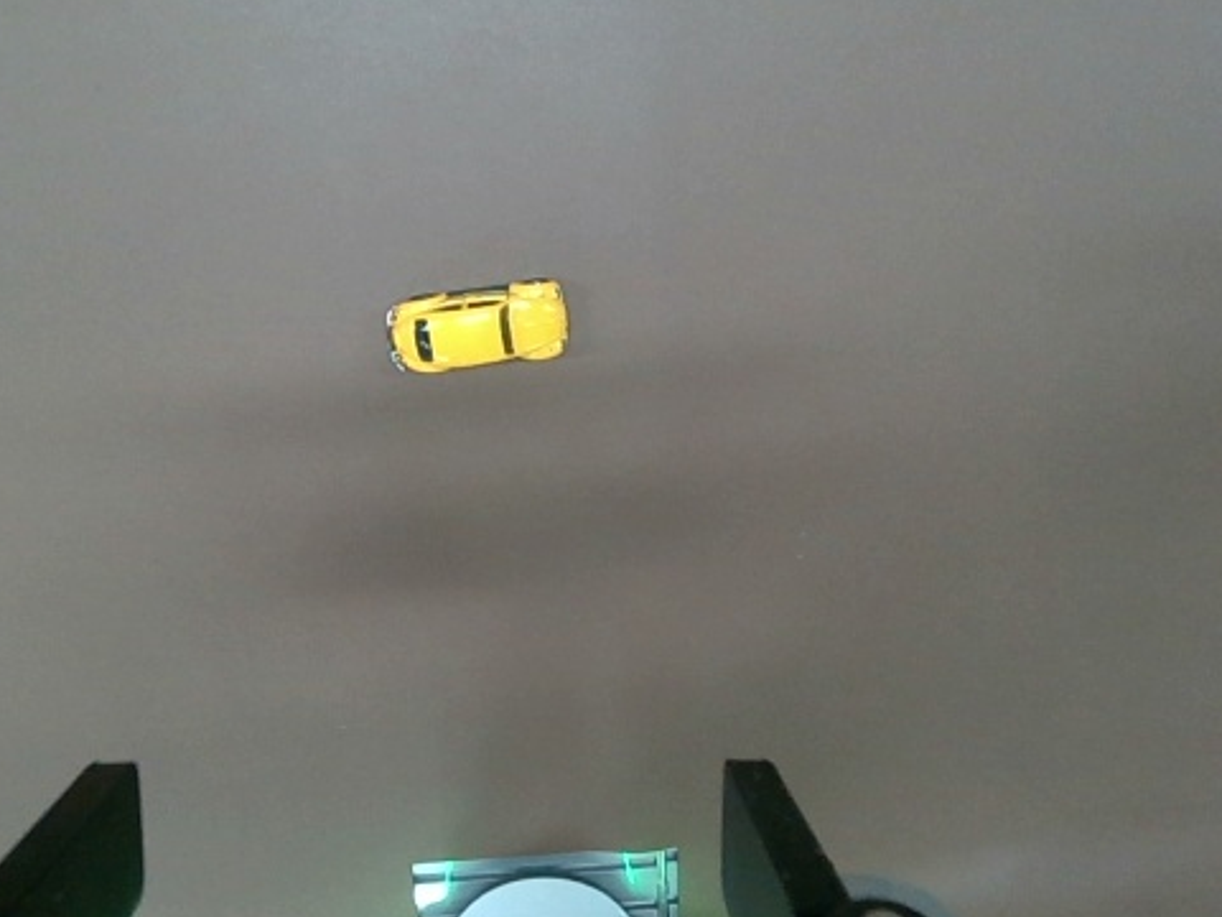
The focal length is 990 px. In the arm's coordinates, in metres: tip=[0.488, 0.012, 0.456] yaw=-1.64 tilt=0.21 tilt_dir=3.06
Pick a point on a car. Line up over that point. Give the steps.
Car: pixel (477, 327)
Where the gripper would land: (480, 280)
Offset right in the picture ≈ -0.001 m
Offset up in the picture ≈ -0.022 m
Picture right, in the arm's axes = (cos(yaw), sin(yaw)) = (cos(-1.64), sin(-1.64)) = (-0.069, -0.998)
Picture up, in the arm's axes = (-sin(yaw), cos(yaw)) = (0.998, -0.069)
Move = offset right · picture right + offset up · picture up = -0.001 · (-0.069, -0.998) + (-0.022) · (0.998, -0.069) = (-0.022, 0.003) m
New position = tip + move = (0.488, 0.012) + (-0.022, 0.003) = (0.466, 0.015) m
Distance to move = √((-0.022)² + 0.003²) = 0.022 m
Already lined up (within 0.02 m)? 0.022 ≥ 0.02, so no
